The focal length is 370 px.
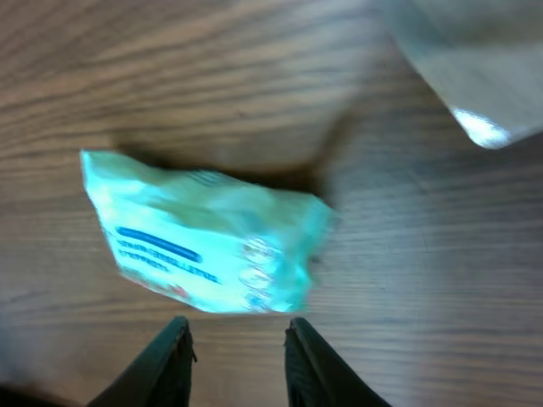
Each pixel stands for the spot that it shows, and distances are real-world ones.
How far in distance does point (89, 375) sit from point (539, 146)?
0.424 metres

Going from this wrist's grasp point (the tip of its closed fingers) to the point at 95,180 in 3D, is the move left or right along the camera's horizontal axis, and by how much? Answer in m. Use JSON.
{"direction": "left", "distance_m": 0.075}

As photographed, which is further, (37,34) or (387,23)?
(37,34)

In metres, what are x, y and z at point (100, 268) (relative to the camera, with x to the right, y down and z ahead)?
(-0.127, 0.048, 0.262)

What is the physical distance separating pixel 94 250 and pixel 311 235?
6.91 inches

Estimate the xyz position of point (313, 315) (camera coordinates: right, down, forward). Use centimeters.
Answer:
(2.4, 6.5, 21.6)

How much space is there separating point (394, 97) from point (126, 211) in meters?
0.124

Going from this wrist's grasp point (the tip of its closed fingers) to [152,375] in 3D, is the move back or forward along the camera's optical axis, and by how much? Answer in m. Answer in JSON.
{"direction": "back", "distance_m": 0.032}

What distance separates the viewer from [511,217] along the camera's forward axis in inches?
5.99

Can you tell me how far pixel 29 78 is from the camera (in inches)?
7.45

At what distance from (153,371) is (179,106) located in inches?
5.23

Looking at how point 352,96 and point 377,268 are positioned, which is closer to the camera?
point 352,96

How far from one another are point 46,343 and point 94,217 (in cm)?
22.9

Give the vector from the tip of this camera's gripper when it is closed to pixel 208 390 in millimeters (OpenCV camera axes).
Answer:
(-43, 122, 207)

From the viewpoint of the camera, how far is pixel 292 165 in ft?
0.555

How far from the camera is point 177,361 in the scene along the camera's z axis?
0.080 metres

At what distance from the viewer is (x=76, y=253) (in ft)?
0.859

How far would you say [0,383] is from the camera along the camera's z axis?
50.2 centimetres

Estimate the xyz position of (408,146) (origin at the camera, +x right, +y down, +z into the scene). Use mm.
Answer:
(53, -22, 149)

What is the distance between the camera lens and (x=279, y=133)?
16.3 cm

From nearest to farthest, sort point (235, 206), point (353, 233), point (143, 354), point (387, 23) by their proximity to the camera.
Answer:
point (143, 354) < point (387, 23) < point (235, 206) < point (353, 233)

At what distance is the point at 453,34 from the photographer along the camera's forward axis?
12.4 centimetres

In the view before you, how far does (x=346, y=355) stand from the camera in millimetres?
224

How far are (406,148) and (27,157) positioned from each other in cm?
22.5

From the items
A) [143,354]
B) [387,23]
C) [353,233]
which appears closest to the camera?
[143,354]

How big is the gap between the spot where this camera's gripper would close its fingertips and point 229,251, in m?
0.058

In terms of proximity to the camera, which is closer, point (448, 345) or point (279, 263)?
point (279, 263)
